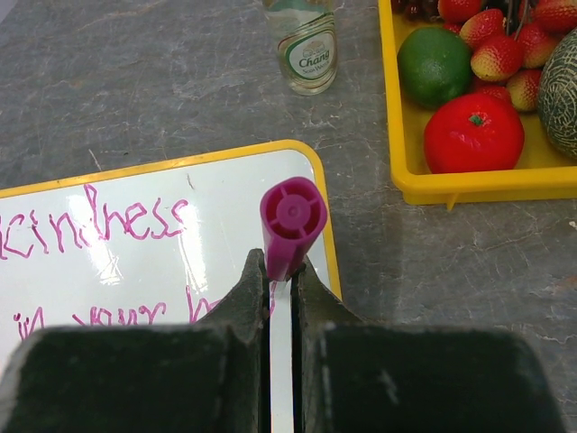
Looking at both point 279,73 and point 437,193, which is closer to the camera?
point 437,193

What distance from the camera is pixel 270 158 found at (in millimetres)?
208

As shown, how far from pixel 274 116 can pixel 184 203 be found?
0.218m

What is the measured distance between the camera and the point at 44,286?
0.819 ft

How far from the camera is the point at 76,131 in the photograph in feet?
1.528

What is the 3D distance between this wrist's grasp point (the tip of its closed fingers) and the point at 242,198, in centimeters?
7.5

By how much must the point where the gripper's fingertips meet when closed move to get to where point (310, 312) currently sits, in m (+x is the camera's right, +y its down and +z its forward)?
(0.008, 0.006, -0.058)

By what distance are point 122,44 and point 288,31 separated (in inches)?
12.98

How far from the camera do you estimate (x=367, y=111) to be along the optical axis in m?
0.382

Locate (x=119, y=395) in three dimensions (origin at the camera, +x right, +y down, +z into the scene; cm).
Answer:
(-1.5, 1.6, 3.0)

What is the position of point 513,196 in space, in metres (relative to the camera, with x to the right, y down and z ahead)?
(0.192, -0.018, 0.296)

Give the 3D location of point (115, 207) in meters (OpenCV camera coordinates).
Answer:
(-0.112, -0.007, 0.230)

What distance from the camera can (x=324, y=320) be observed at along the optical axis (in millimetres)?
86

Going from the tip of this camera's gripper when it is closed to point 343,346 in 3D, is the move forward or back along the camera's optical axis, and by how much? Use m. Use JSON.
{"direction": "back", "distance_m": 0.110}

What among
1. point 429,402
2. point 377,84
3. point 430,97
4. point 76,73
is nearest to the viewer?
point 429,402

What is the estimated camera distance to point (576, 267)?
0.277 meters

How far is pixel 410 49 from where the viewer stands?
1.091 feet

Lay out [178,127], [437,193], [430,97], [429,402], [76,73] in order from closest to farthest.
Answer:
[429,402]
[437,193]
[430,97]
[178,127]
[76,73]

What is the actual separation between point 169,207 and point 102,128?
0.308m

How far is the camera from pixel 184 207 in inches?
8.73

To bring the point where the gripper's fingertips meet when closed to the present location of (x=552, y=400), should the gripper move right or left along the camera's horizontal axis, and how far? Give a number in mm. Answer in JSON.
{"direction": "right", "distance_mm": 25}

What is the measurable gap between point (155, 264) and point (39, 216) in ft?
0.297

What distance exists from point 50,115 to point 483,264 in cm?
56.5

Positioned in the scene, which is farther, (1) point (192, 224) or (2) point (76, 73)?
(2) point (76, 73)

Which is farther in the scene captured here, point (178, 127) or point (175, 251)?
point (178, 127)

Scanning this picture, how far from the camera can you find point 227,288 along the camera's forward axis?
22.6cm

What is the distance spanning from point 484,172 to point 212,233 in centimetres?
20.2
